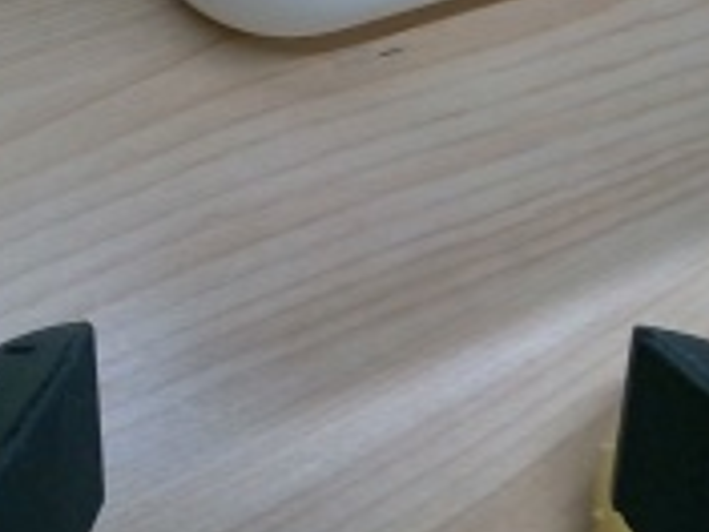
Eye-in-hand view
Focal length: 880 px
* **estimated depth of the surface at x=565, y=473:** 6.3 in
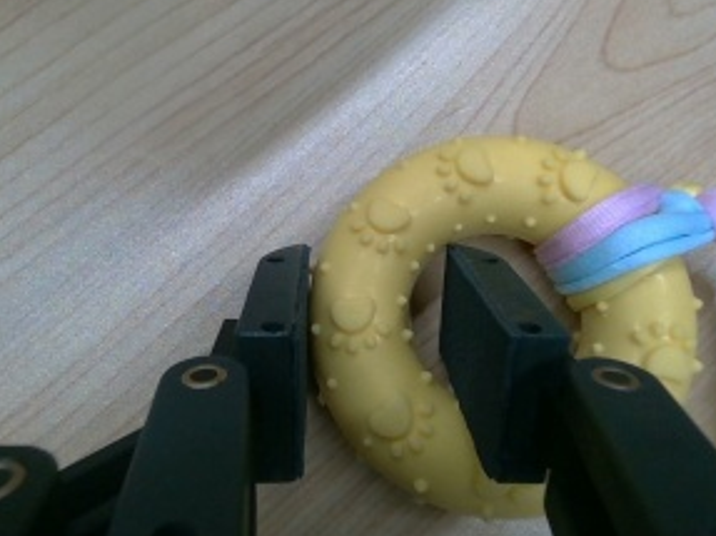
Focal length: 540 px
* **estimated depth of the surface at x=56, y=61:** 4.9 in
